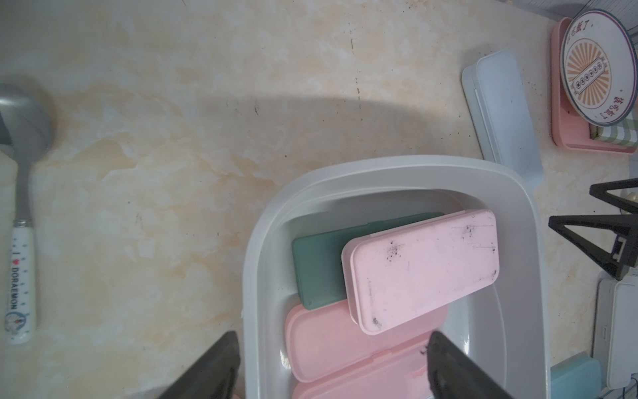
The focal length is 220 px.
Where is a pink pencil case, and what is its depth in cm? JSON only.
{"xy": [415, 266], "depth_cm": 23.0}
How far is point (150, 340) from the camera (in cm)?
20.2
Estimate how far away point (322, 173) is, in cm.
17.3
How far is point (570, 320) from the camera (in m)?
0.427
